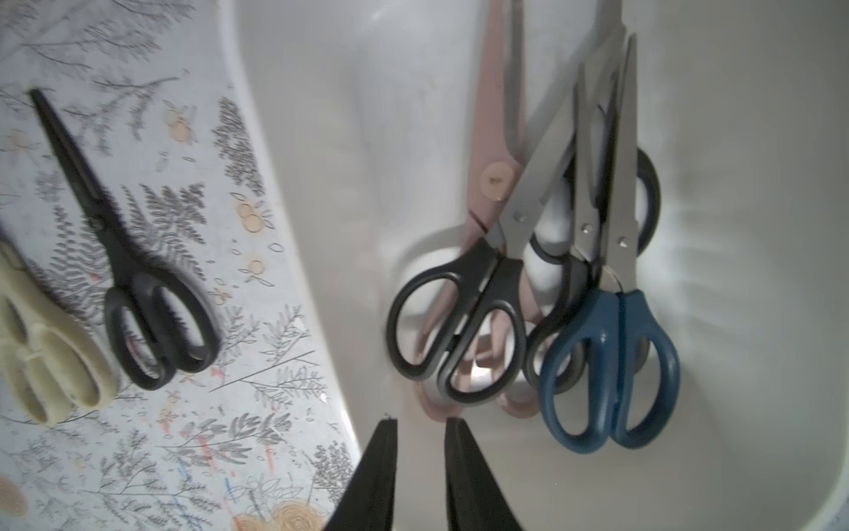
In image terms, is the dark blue handle at pixel (594,325) left of the end effector?
[A] Yes
[B] No
B
the depth at the dark blue handle at pixel (594,325)?
[A] 20.9 cm
[B] 8.1 cm
[C] 33.6 cm
[D] 13.0 cm
D
